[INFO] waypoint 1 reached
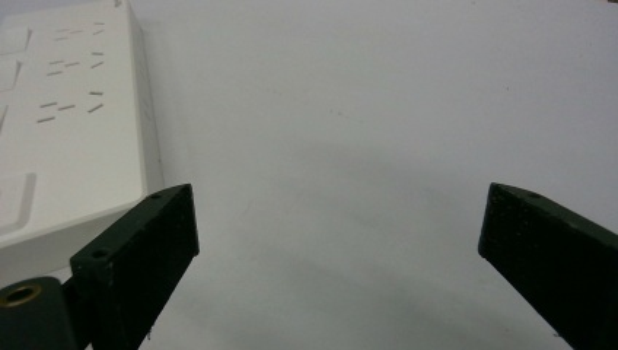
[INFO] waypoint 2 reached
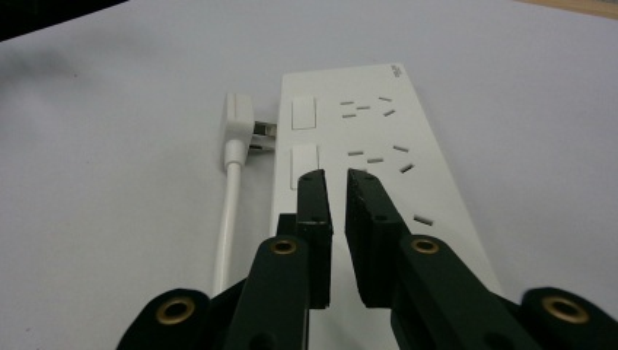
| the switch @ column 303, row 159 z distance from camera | 16.3 cm. |
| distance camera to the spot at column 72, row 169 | 21.3 cm. |
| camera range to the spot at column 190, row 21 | 37.1 cm. |
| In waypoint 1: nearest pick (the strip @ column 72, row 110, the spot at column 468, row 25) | The strip @ column 72, row 110. |
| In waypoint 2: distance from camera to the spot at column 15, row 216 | 18.9 cm. |
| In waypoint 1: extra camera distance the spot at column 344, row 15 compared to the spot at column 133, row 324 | 21.2 cm. |
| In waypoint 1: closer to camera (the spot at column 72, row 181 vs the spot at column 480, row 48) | The spot at column 72, row 181. |
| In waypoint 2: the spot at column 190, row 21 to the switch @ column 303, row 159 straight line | 30.4 cm. |
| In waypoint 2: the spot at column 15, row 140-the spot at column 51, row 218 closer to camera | The spot at column 51, row 218. |
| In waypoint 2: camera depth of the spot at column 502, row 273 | 13.8 cm. |
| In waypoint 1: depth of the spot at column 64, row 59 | 19.2 cm. |
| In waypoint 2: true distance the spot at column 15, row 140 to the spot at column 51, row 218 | 10.6 cm. |
